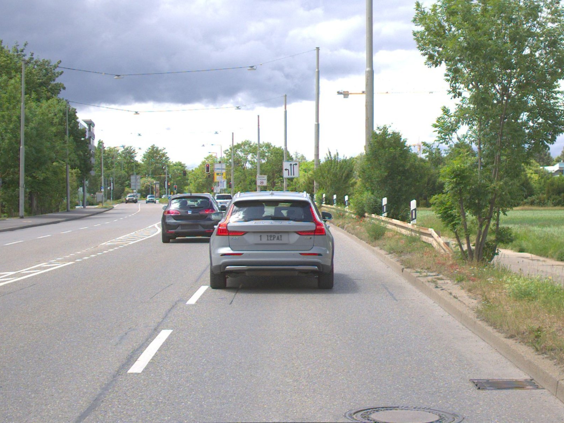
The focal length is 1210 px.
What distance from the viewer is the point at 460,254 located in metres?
21.0

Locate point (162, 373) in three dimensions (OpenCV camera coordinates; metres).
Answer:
(-1.01, 1.36, 10.18)

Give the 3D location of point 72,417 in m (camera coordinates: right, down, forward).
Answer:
(-1.42, 1.39, 8.23)

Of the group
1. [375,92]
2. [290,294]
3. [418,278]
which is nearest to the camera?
[290,294]

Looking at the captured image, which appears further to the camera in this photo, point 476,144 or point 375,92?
point 375,92

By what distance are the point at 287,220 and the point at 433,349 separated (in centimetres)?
702

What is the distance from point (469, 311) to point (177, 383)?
5459 millimetres

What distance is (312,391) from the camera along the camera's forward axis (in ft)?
30.7

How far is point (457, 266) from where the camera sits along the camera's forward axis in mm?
19758

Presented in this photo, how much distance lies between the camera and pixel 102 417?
843 centimetres

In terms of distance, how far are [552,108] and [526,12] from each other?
87.8 inches

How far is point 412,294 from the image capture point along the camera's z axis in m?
17.8

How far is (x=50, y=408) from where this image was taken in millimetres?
8491

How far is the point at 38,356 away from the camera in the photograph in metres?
11.1

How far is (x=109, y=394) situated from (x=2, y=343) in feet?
11.1

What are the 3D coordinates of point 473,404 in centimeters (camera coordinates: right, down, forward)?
(139, 139, 875)

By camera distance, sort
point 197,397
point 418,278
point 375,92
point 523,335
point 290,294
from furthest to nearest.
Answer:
1. point 375,92
2. point 418,278
3. point 290,294
4. point 523,335
5. point 197,397

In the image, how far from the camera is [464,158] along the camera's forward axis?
822 inches

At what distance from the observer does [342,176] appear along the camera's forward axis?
222ft

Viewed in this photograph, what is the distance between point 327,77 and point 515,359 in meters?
67.2

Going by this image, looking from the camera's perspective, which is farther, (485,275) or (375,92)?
(375,92)

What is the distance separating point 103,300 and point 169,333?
4.18m

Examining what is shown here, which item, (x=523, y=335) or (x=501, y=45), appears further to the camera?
(x=501, y=45)
